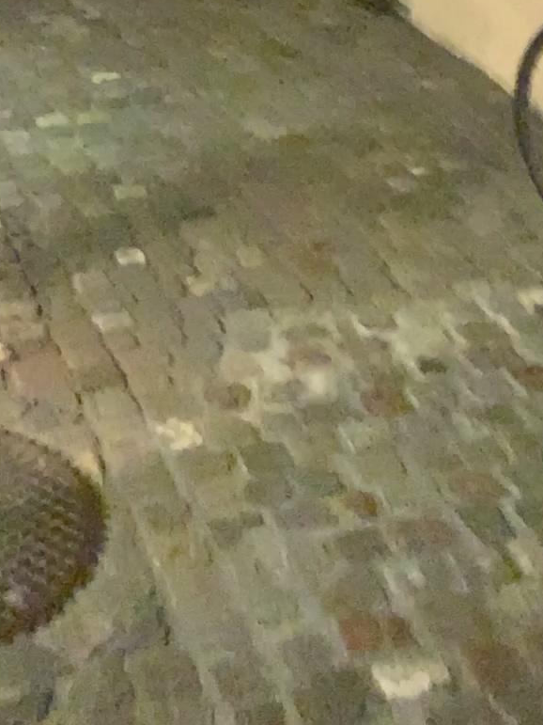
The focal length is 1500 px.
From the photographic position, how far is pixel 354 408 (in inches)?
107

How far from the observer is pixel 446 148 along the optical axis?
3960mm

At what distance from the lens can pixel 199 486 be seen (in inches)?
97.8

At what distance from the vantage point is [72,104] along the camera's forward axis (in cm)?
423

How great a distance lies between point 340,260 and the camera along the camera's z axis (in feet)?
10.9

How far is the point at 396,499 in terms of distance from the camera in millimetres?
2433

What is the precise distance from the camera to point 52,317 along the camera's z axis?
3.04 m

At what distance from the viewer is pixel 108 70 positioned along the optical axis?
452 centimetres

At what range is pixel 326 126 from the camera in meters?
4.10
